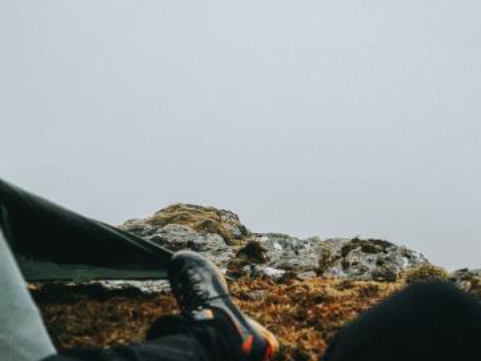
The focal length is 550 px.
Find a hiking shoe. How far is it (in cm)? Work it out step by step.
Location: (217, 304)
Opposite edges: (172, 256), (271, 359)
Span in pixels = √((271 − 172)² + (359 − 256)²) = 143 px
Actual span ≈ 26.0 cm
Depth = focal length × actual span ÷ span in pixels = 550 × 26.0 ÷ 143 = 100.0 cm
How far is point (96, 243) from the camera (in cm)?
123.5
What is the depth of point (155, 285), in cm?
134.8
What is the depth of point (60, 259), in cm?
121.5
